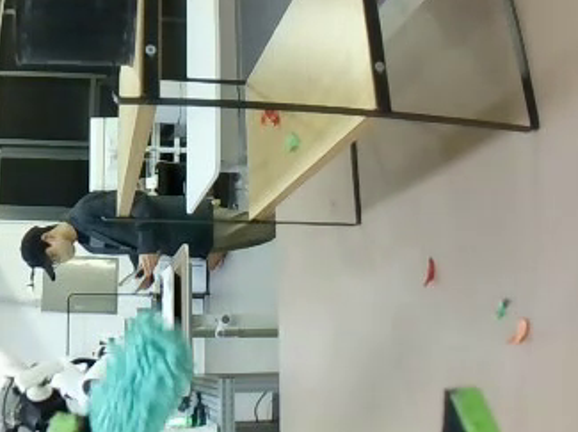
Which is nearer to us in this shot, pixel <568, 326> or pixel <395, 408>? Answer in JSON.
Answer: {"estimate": "pixel <568, 326>"}
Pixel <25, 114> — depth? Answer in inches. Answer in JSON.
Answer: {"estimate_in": 222.1}
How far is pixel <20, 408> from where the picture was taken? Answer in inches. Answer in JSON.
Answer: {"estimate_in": 32.0}
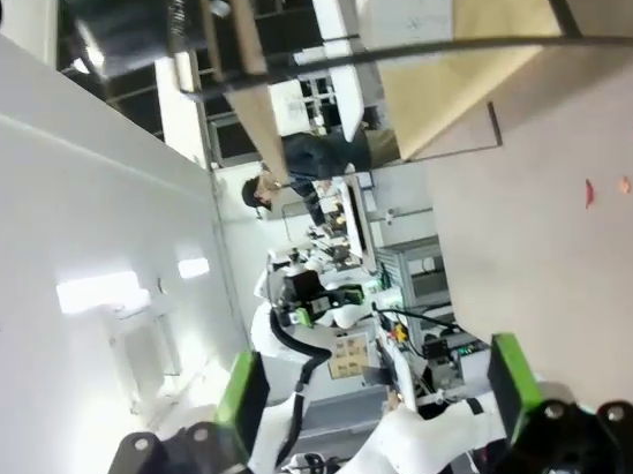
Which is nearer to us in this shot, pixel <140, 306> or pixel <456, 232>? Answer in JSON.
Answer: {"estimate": "pixel <456, 232>"}
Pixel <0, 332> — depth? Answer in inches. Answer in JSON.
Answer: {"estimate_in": 66.1}
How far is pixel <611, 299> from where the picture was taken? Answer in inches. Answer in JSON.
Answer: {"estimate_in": 15.7}
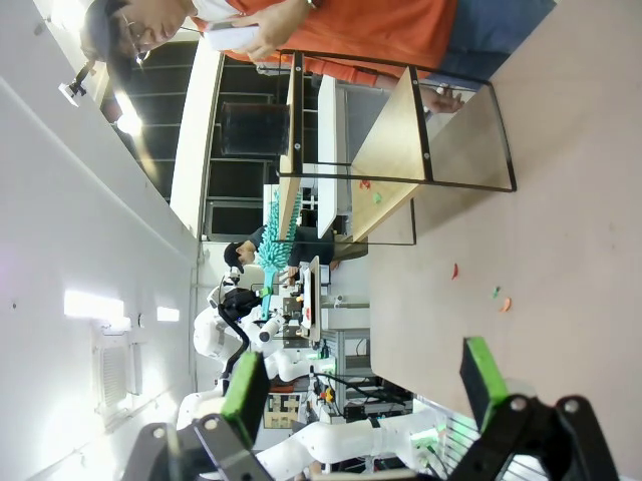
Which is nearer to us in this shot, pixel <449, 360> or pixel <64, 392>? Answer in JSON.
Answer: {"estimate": "pixel <449, 360>"}
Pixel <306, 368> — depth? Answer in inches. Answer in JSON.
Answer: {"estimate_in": 104.8}
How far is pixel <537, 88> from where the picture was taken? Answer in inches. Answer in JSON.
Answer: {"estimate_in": 16.9}
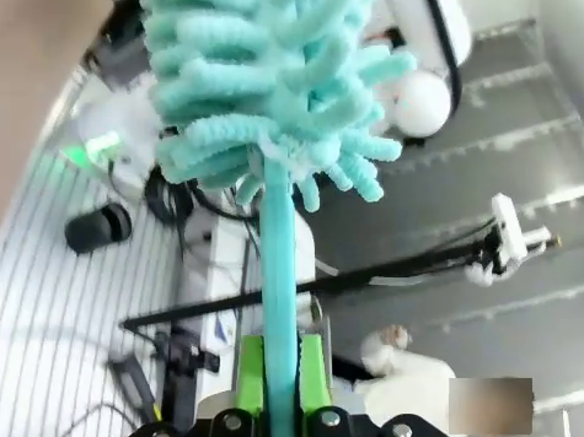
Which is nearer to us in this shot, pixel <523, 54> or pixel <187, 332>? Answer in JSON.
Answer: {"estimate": "pixel <187, 332>"}
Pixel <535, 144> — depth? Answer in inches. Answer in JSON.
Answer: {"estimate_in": 123.4}
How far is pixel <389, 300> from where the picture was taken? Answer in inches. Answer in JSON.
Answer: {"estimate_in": 119.7}
